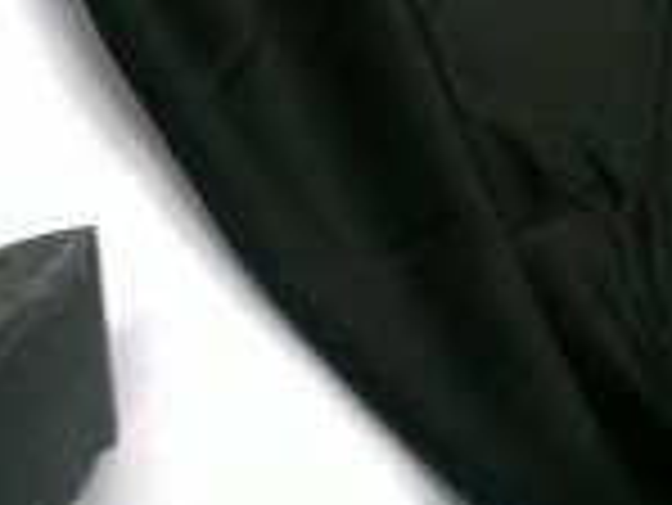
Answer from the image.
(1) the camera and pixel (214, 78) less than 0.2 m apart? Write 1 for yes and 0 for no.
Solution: 1
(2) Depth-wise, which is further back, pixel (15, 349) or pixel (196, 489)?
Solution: pixel (196, 489)
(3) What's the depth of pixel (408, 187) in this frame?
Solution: 0.116 m
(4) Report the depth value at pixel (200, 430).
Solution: 0.106 m
